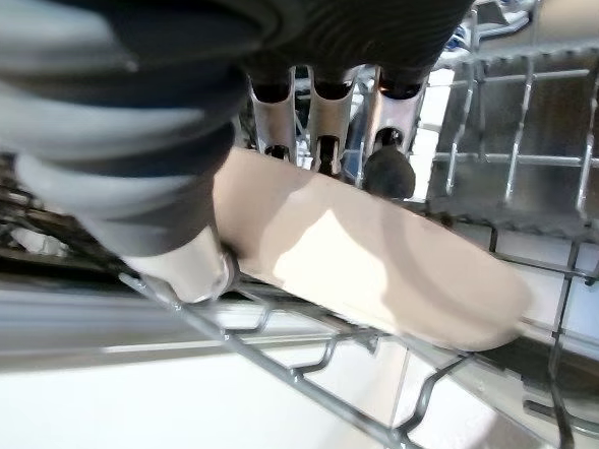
* **pixel column 167, row 232 range from camera:** 7.6 centimetres
* **est. distance pixel column 348, row 236 to pixel column 395, row 208:** 1.8 centimetres
* **viewer distance to pixel column 473, row 271:** 12.4 centimetres
* **depth to pixel column 348, row 236:** 11.0 centimetres
